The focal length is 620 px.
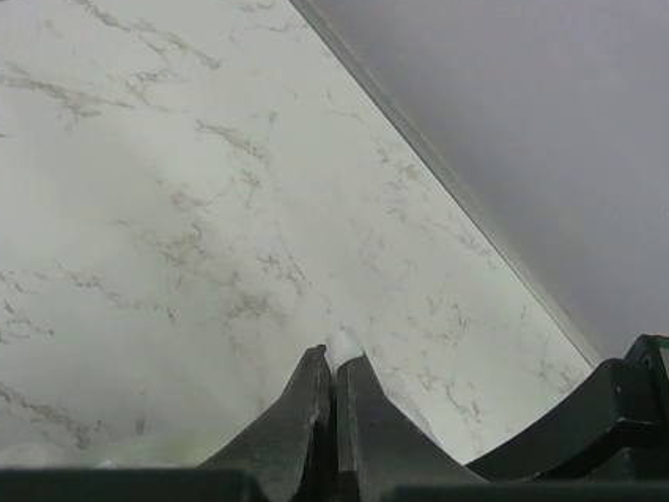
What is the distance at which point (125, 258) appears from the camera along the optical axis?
48.2cm

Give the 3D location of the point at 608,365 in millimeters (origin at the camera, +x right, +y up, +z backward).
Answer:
(72, -30, -160)

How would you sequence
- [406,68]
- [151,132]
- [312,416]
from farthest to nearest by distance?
[406,68]
[151,132]
[312,416]

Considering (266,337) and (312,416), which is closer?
(312,416)

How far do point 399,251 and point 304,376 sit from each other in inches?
18.69

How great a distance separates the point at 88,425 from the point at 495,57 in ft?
1.589

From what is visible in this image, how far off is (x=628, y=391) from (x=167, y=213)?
42.1cm

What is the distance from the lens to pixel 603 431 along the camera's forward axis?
0.150m

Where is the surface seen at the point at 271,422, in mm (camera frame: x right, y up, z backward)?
(-10, -28, -98)

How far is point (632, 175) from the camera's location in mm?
569

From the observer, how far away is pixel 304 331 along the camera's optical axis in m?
0.521

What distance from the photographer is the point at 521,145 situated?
63.3cm

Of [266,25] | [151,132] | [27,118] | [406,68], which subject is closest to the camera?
[27,118]

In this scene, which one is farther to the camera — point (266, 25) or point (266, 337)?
point (266, 25)

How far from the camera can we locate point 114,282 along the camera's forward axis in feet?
1.547

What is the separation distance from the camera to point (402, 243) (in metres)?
0.598

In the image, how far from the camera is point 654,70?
1.680ft

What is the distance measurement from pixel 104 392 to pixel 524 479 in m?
0.348

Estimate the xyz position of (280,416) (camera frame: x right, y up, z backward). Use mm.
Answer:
(-9, -27, -101)

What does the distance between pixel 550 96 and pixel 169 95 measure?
35.2 centimetres

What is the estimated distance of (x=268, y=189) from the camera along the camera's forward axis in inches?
22.06

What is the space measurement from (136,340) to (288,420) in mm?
392

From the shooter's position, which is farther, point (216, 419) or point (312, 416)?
point (216, 419)
